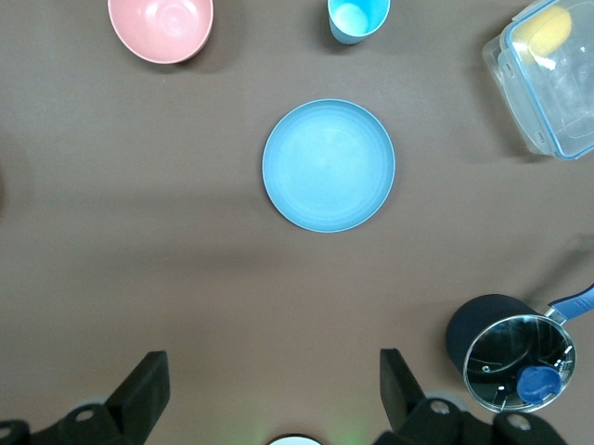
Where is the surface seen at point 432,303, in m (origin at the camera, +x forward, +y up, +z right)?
(0.608, -0.136, 0.227)

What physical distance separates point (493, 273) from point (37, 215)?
29.63 inches

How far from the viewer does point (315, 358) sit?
24.71 inches

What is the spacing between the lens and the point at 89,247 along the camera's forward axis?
0.584 meters

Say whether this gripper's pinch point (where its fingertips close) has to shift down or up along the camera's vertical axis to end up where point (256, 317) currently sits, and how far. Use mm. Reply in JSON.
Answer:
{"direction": "down", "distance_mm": 100}

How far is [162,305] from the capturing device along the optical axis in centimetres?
60.5

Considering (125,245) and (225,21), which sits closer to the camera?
(225,21)

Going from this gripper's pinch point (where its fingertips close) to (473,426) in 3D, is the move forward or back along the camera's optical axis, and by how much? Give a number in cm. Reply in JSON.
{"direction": "back", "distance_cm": 6.2}

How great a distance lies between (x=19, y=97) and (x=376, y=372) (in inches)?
28.52

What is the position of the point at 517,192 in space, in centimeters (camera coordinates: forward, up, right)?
(56.9, 5.1, 34.8)

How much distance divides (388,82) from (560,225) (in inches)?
14.39

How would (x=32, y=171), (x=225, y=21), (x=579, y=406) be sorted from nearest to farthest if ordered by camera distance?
(x=225, y=21) < (x=32, y=171) < (x=579, y=406)

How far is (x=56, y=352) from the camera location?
622mm

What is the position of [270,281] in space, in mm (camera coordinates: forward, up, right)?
(598, -95, -48)

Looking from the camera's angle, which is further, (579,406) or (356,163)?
(579,406)

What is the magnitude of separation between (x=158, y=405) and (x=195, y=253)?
465mm

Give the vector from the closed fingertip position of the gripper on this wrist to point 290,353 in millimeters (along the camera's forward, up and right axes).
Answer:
(461, -167, -5)

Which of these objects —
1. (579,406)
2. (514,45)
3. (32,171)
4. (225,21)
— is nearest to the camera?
(514,45)

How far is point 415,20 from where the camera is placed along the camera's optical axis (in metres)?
0.517

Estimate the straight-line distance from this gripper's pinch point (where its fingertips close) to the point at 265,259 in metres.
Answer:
0.428

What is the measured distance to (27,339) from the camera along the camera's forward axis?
2.020ft

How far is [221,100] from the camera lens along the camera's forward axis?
1.766ft

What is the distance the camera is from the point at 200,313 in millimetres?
609

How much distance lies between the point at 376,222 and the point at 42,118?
1.774ft

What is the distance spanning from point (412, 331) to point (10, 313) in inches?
27.07

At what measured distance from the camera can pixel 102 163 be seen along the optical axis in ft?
1.825

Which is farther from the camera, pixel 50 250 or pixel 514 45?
pixel 50 250
